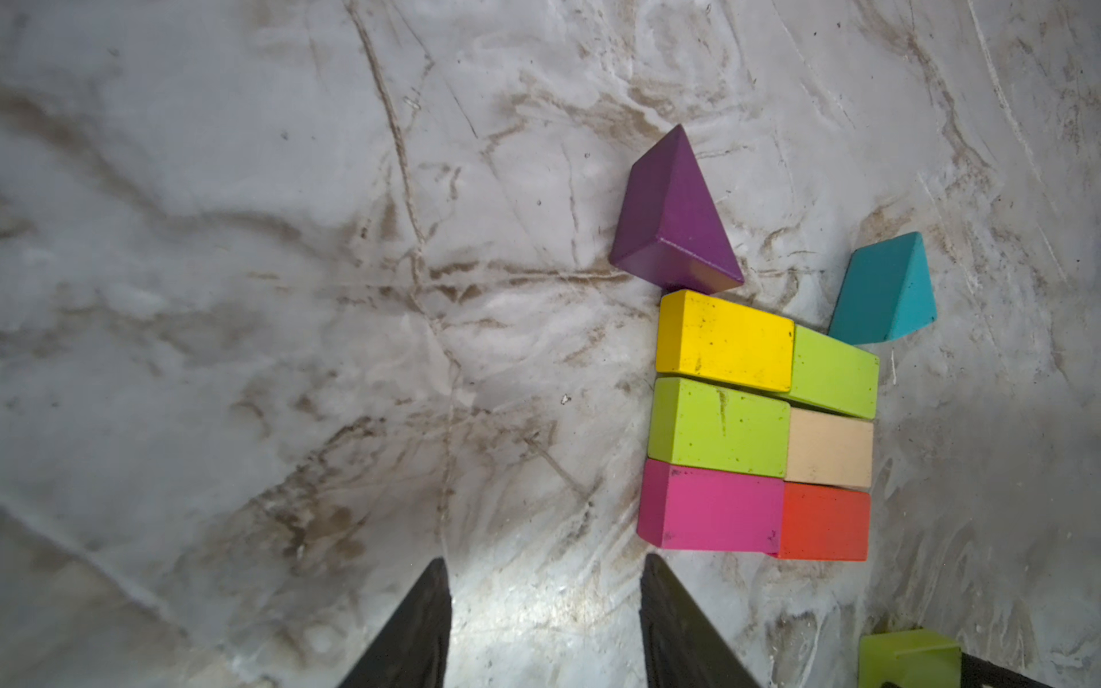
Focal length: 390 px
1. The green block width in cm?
I'd put it at 3.0 centimeters.
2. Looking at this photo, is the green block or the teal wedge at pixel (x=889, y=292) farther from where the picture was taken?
It would be the teal wedge.
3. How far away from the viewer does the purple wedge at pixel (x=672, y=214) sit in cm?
I'd say 12.7 centimeters.
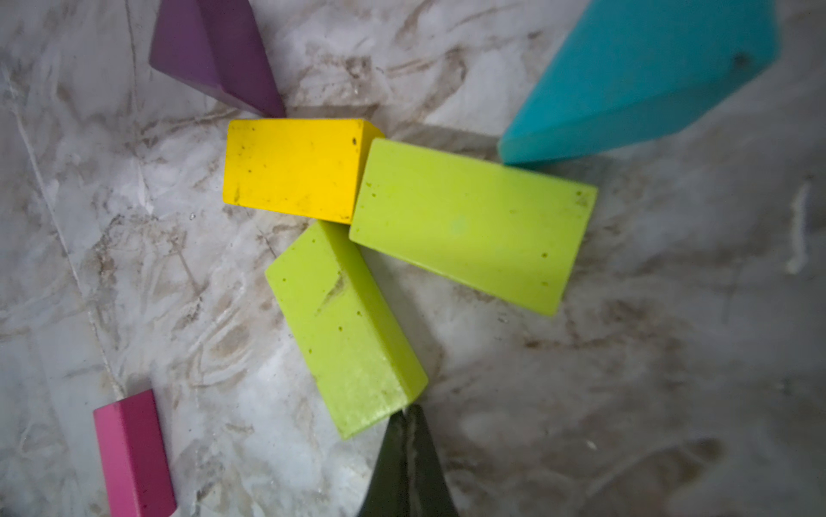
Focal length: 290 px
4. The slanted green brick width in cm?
I'd put it at 3.2 centimeters.
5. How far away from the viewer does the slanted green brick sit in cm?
I'd say 8.9 centimeters.
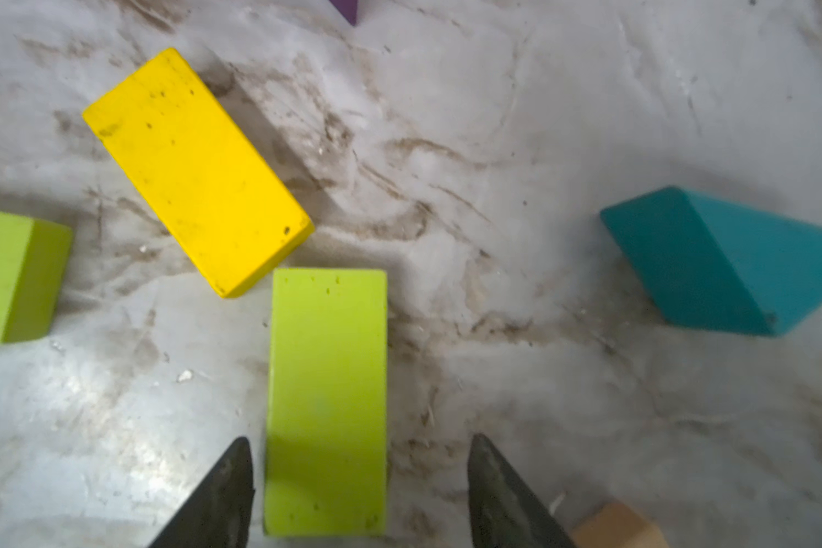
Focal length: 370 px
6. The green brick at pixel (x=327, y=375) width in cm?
I'd put it at 2.9 centimeters.
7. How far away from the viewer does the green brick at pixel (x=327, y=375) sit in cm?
I'd say 9.2 centimeters.
